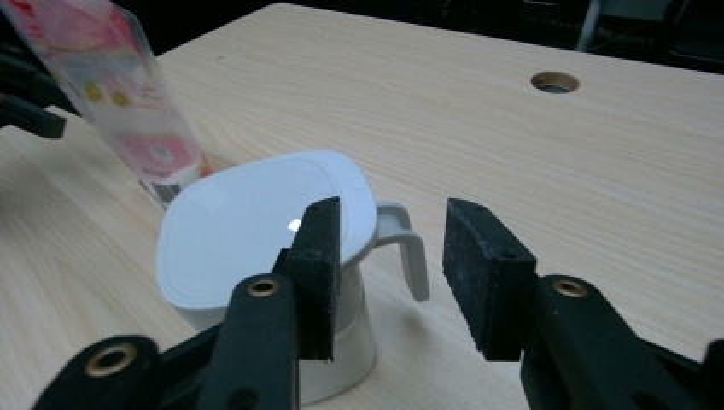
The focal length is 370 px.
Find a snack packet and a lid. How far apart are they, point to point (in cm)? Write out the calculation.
Snack packet: pixel (84, 36), depth ≈ 19.8 cm
Lid: pixel (233, 217), depth ≈ 15.3 cm
Offset in the image plane ≈ 13.5 cm
Depth offset = 19.8 − 15.3 = 4.5 cm
Total distance = √(offset in the image plane² + depth offset²) = √(13.5² + 4.5²) = 14.2 cm
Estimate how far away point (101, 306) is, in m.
0.265
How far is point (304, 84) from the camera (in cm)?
46.4
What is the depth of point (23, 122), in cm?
29.3
